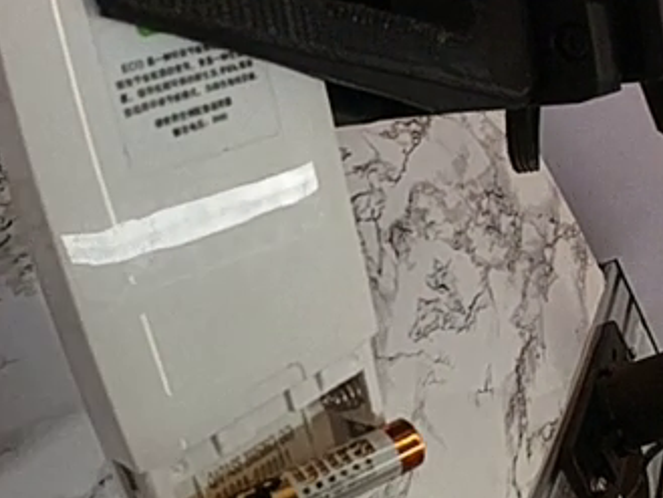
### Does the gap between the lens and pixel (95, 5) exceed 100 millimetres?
No.

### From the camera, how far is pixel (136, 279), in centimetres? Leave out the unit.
9.4

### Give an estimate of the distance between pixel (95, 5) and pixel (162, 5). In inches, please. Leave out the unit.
0.4

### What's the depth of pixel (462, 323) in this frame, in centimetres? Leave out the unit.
36.7

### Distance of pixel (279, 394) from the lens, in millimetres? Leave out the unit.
114

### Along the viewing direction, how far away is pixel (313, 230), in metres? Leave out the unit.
0.115

